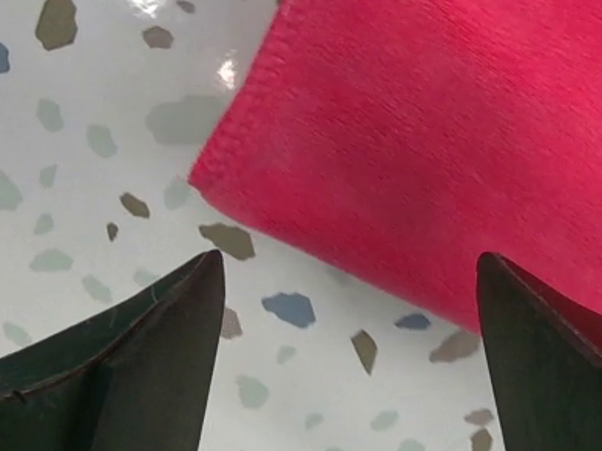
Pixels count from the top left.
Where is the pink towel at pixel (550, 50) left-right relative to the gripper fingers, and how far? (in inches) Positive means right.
2.1
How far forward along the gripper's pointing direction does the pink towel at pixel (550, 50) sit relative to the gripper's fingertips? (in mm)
54
